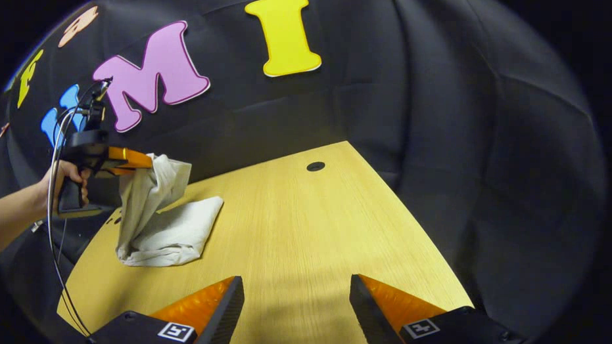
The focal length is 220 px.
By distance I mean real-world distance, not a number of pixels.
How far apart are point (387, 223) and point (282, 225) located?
21.1 centimetres

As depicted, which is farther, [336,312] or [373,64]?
[373,64]

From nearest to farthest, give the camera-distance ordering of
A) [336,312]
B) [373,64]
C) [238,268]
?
1. [336,312]
2. [238,268]
3. [373,64]

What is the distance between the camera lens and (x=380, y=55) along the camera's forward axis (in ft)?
1.747

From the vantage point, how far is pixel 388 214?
0.384 metres

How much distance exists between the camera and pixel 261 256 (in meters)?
0.353

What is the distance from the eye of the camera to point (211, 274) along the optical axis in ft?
1.072

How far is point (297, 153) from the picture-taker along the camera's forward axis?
2.478 ft

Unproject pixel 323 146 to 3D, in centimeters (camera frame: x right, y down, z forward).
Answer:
(6.3, -10.5, 76.3)

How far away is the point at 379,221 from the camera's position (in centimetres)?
37.2

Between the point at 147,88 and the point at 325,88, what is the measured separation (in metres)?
0.532

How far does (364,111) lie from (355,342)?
27.51 inches

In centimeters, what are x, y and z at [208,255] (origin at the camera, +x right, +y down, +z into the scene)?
(-20.2, 19.7, 37.5)

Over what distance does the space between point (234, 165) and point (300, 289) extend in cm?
56.3

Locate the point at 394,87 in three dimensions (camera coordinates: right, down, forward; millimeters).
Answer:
(289, -315, 597)

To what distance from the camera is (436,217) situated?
69.1 cm

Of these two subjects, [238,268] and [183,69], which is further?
[183,69]

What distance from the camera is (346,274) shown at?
284mm

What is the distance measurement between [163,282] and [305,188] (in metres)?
0.430

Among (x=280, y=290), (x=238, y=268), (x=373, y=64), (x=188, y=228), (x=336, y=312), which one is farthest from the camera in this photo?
(x=373, y=64)

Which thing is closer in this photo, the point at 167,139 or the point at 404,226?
the point at 404,226

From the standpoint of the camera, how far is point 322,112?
2.168ft

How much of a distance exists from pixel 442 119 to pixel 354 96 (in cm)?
29.3
